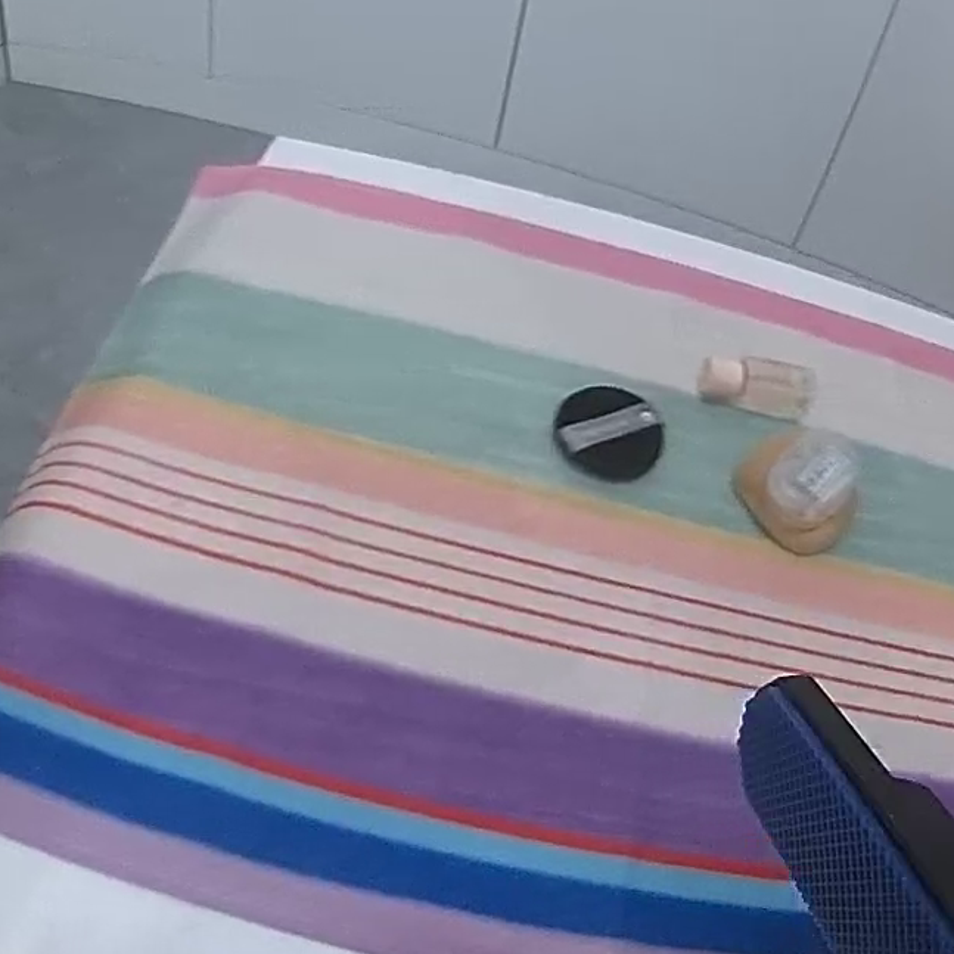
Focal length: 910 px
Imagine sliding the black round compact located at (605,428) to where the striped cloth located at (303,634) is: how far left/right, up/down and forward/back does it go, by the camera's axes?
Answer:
left: 13.8 centimeters; down: 8.1 centimeters; back: 6.6 centimeters
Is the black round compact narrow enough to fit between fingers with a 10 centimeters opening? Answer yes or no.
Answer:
yes
